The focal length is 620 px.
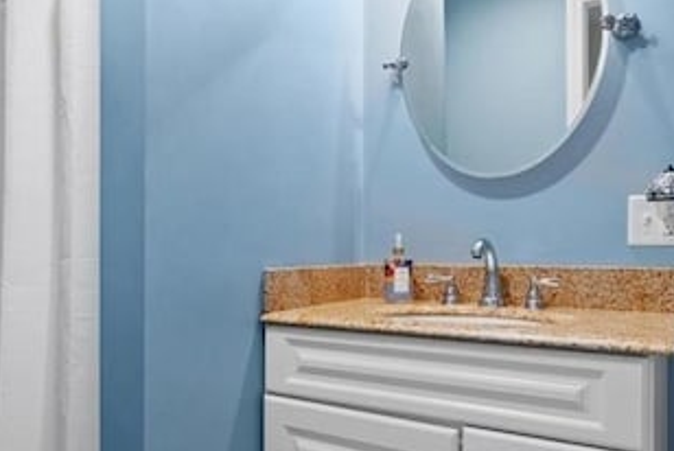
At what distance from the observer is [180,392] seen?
3.98 feet

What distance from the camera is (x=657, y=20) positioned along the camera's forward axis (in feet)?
5.53

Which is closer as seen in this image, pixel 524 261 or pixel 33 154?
pixel 33 154

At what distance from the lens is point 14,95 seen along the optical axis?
1.40 m

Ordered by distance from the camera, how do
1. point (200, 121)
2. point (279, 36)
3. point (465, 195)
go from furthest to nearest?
1. point (465, 195)
2. point (279, 36)
3. point (200, 121)

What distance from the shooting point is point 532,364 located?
1.20 metres

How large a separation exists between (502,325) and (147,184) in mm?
884

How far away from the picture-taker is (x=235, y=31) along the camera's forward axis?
1405 mm

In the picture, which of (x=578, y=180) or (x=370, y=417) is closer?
(x=370, y=417)

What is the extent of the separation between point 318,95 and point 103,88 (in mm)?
696

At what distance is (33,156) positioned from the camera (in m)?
1.39

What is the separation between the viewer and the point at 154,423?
1.15 m

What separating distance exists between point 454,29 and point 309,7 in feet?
1.45

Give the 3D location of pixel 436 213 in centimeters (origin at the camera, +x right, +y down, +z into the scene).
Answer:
(27, -3, 190)

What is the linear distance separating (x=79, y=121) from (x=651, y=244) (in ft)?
4.49

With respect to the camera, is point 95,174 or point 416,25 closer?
point 95,174

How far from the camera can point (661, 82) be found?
167cm

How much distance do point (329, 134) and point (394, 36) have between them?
15.8 inches

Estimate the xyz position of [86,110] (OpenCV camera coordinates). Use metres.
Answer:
(-0.56, -0.26, 1.32)

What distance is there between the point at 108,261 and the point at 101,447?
1.24 ft

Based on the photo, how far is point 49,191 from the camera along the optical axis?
1.37m

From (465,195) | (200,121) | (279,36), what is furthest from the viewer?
(465,195)

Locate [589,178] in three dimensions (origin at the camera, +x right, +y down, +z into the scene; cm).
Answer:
(62, -11, 173)
